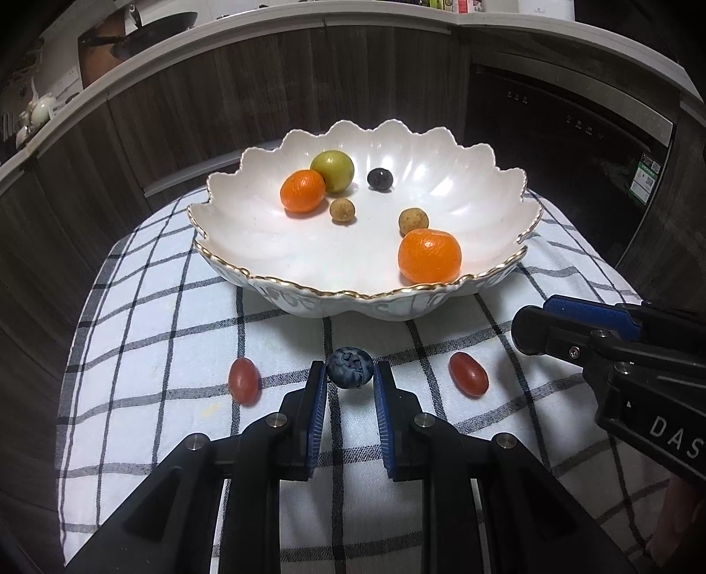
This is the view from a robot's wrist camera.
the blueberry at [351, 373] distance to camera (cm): 11.7
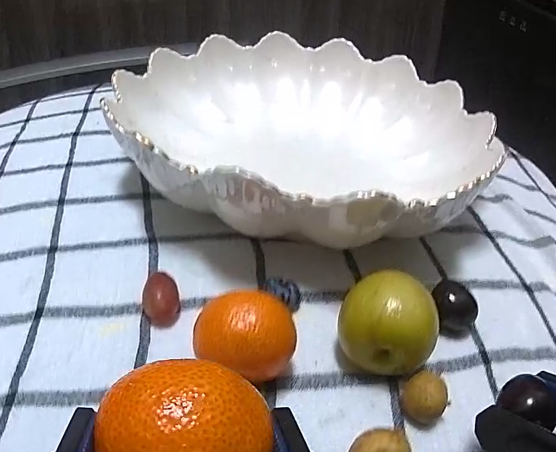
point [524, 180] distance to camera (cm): 37.1
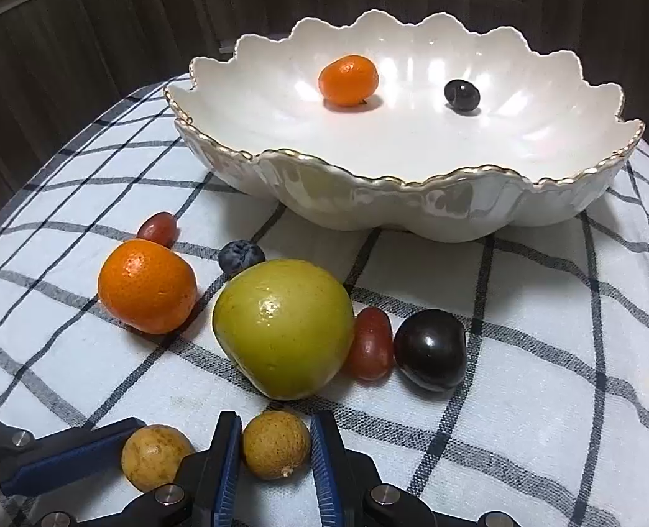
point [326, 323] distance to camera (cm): 11.3
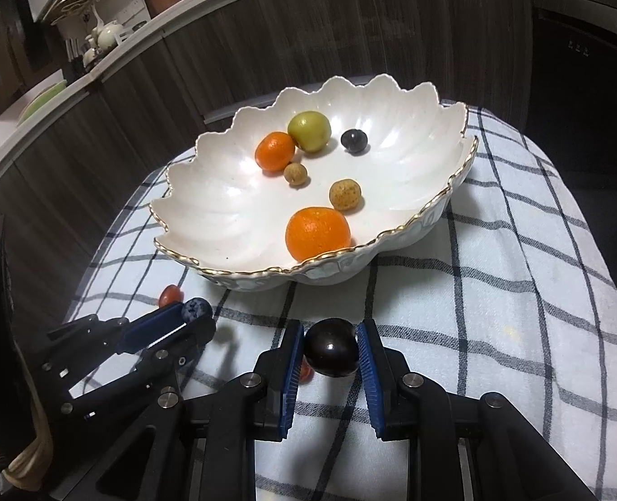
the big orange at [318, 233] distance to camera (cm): 17.2
